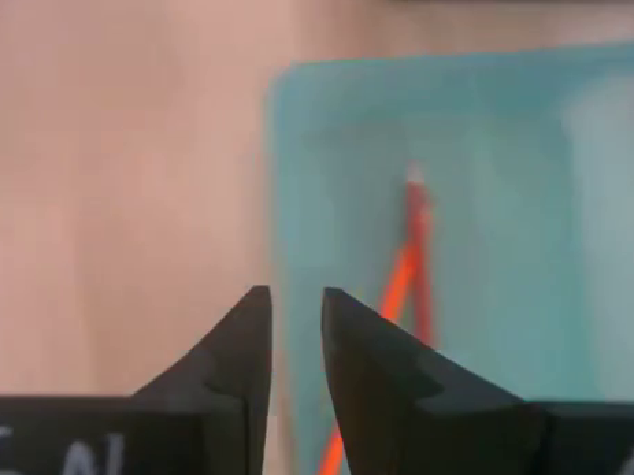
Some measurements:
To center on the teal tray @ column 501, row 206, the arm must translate right.
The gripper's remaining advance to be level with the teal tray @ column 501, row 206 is 144 millimetres.
